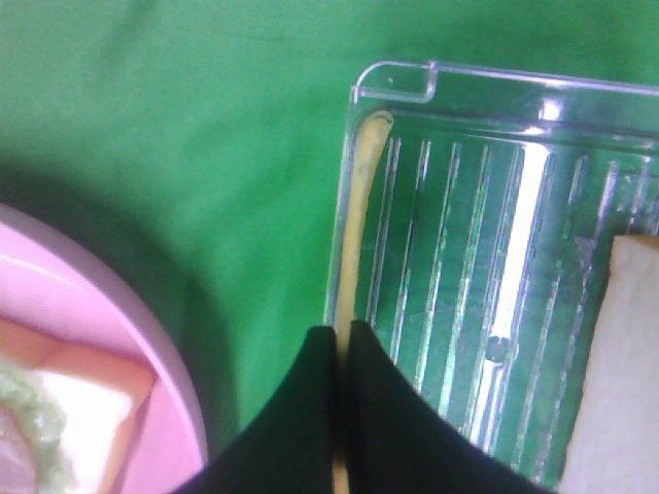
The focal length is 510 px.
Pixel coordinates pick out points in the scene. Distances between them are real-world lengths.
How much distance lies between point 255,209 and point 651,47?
0.487ft

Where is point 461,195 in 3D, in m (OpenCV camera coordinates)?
(0.049, -0.012, 0.189)

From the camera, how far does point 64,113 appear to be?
0.186 meters

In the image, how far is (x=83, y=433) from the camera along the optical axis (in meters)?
0.188

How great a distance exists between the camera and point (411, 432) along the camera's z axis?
74 mm

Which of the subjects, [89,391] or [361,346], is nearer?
[361,346]

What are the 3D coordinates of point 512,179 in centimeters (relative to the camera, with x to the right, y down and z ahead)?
(6.6, -1.8, 18.7)

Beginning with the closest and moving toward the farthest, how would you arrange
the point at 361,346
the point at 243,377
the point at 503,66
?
the point at 361,346 → the point at 503,66 → the point at 243,377

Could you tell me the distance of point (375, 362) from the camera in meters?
0.097

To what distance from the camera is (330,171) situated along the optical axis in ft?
0.621

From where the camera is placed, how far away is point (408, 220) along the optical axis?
19.2 centimetres

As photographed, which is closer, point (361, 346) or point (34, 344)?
point (361, 346)

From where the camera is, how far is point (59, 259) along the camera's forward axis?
0.161 meters

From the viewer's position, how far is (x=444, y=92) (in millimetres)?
181

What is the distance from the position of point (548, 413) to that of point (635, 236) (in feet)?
0.255

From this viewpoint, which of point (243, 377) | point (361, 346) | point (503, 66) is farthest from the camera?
point (243, 377)

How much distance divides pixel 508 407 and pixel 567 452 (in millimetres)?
28

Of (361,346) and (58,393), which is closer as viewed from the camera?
(361,346)

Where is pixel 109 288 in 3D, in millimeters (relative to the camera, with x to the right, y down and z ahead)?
(-71, 19, 167)

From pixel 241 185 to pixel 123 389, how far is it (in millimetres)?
85

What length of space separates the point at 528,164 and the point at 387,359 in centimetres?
11.7

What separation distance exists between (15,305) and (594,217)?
0.219 metres

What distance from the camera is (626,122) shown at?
0.182 metres
